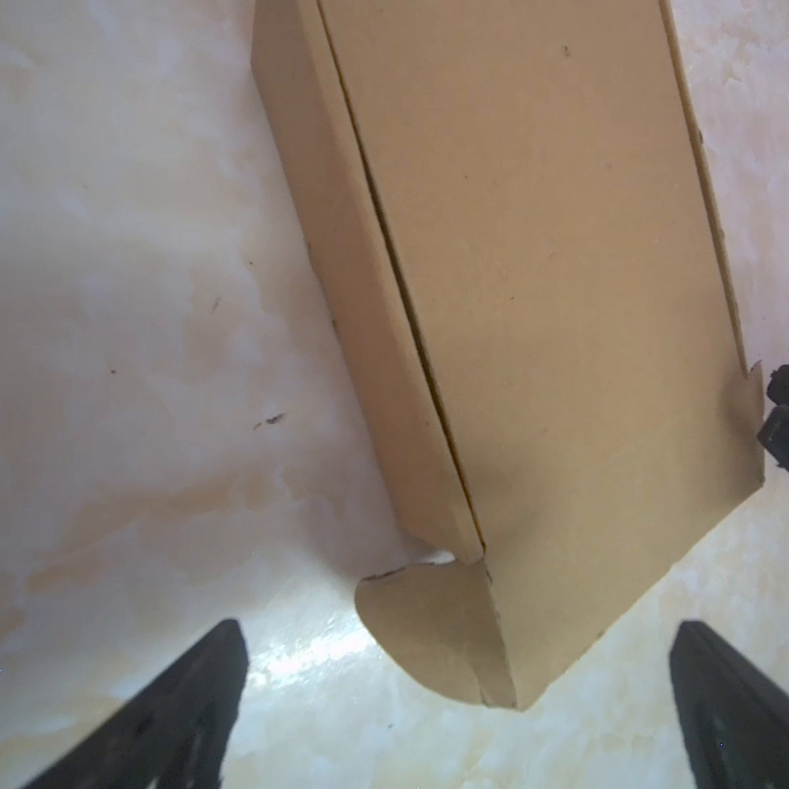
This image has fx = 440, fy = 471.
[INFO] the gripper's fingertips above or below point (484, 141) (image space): below
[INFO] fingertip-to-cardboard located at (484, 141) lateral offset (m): 0.009 right
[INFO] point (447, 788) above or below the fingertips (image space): below
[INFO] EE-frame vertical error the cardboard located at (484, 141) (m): 0.091 up
